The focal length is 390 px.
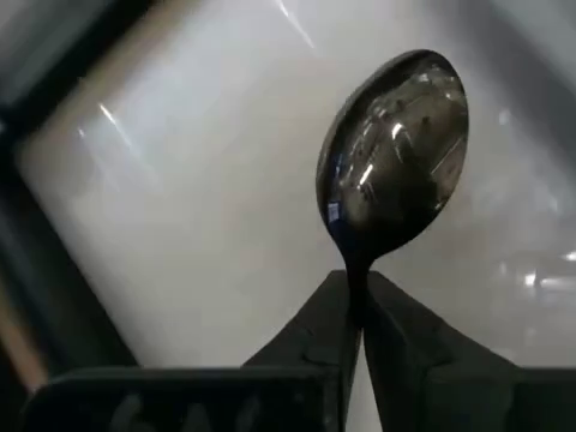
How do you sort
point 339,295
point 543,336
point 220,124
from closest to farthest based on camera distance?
point 339,295, point 543,336, point 220,124

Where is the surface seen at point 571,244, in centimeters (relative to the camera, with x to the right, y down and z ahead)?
(8.7, 0.9, 11.1)

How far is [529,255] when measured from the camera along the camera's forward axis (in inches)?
4.57

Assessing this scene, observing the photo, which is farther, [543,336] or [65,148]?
[65,148]

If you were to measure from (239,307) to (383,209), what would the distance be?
8.0 cm

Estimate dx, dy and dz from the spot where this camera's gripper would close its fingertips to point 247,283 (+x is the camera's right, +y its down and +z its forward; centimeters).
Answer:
(-3.4, 0.6, 4.0)

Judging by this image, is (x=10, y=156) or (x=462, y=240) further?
(x=10, y=156)

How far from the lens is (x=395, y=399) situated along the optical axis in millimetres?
69

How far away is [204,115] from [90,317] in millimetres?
94

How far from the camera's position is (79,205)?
0.574 ft

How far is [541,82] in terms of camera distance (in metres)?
0.108

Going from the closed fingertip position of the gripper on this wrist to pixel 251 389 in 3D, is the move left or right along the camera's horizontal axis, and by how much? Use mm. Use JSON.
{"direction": "left", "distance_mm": 23}

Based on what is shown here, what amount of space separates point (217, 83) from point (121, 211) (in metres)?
0.067

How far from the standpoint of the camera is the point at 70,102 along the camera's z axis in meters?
0.179

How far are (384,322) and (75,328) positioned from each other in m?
0.137

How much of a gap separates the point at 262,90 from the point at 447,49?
6.7cm

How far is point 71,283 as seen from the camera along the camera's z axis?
0.167 meters

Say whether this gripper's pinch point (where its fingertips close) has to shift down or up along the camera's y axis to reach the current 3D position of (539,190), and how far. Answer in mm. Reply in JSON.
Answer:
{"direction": "up", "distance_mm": 28}

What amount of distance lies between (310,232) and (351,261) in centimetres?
4.7

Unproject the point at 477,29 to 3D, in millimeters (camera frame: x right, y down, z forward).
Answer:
(58, -58, 115)

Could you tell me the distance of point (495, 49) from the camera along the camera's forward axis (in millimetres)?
114

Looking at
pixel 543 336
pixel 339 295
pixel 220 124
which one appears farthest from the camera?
pixel 220 124

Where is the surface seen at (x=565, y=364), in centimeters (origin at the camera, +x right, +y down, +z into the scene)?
(8.6, 4.6, 11.2)

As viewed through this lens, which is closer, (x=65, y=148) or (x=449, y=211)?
(x=449, y=211)

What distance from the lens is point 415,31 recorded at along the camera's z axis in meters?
0.127

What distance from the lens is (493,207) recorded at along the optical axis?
120mm

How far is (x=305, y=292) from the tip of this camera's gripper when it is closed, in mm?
36
